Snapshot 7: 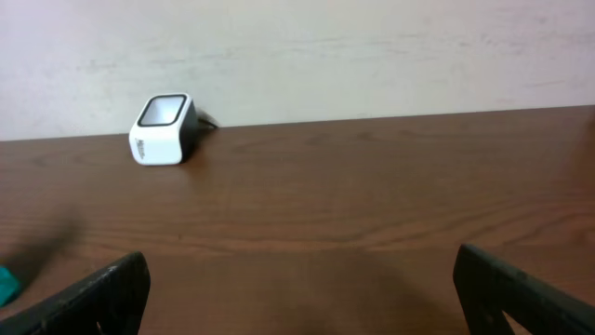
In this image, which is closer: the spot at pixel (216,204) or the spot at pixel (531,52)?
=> spot at pixel (216,204)
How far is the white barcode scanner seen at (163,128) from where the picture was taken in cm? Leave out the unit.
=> 47.1
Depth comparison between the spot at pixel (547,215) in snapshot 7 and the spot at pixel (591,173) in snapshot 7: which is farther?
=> spot at pixel (591,173) in snapshot 7
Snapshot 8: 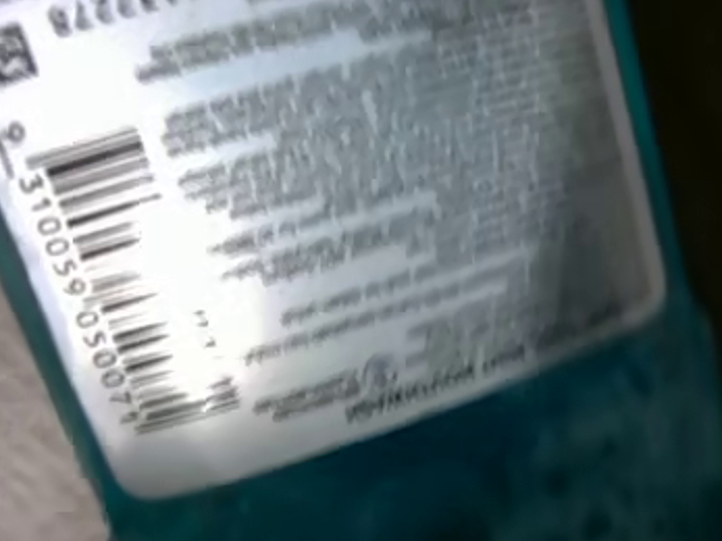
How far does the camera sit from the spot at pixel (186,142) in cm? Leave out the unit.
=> 6.5
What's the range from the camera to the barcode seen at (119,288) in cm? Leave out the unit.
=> 6.8
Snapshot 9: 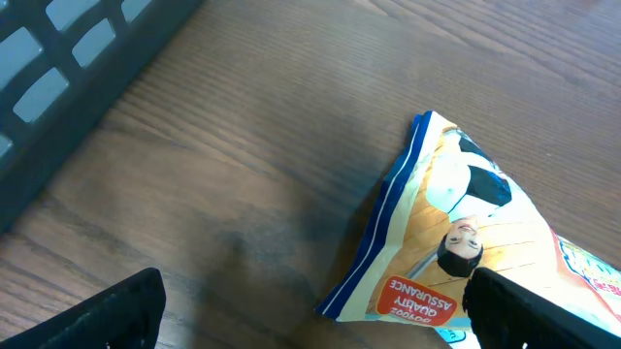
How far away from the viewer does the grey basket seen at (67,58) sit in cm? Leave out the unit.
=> 15.0
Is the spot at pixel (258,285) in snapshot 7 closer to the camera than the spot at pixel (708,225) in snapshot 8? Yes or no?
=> No
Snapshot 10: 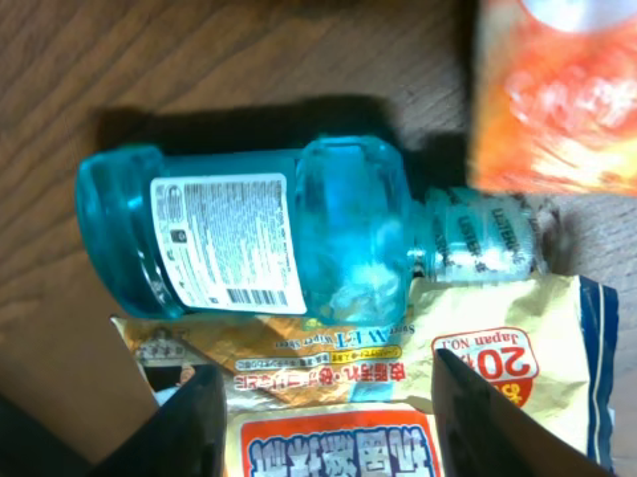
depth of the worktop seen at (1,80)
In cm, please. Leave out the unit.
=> 19.5
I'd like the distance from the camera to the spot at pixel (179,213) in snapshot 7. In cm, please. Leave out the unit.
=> 38.8
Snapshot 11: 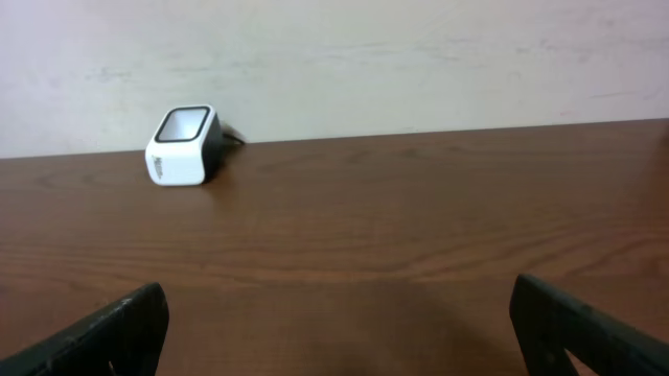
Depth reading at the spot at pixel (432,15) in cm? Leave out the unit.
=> 49.5
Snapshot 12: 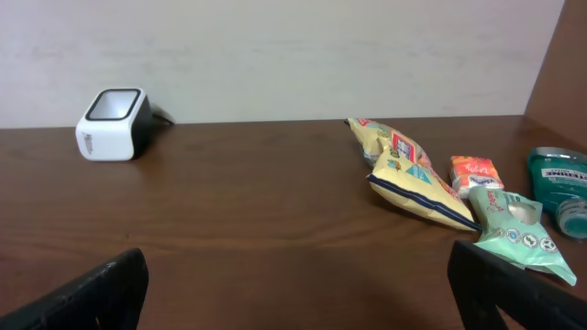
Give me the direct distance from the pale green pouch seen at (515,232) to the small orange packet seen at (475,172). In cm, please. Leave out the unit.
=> 11.6
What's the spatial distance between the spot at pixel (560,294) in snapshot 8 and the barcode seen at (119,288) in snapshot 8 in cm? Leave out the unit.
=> 4.4
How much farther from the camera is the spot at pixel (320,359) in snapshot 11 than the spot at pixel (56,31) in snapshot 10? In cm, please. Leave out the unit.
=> 7.3
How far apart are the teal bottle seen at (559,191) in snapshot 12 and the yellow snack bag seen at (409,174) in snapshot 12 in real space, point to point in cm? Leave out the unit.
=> 19.4
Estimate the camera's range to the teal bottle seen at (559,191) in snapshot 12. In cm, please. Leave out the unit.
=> 35.0
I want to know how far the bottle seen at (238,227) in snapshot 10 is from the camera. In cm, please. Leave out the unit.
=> 14.1
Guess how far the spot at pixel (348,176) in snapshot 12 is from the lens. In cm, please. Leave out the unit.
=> 43.5
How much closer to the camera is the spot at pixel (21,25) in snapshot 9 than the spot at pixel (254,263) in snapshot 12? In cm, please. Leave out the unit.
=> 17.4
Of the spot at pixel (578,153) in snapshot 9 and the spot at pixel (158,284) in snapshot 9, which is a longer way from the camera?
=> spot at pixel (578,153) in snapshot 9
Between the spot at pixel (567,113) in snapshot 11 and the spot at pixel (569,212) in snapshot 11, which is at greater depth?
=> spot at pixel (567,113) in snapshot 11
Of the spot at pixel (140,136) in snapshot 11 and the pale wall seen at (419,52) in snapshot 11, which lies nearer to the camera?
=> pale wall seen at (419,52) in snapshot 11
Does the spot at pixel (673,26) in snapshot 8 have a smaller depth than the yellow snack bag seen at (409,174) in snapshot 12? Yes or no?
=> Yes
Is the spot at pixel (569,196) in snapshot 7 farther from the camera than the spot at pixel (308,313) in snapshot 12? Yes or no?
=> Yes
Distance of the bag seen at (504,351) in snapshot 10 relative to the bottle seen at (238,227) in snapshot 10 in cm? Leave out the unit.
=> 9.8
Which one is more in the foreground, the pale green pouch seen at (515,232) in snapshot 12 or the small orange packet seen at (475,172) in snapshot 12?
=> pale green pouch
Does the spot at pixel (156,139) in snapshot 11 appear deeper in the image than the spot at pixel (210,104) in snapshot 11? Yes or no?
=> No
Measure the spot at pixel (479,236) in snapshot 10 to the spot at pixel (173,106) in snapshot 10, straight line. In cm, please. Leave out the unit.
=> 13.2
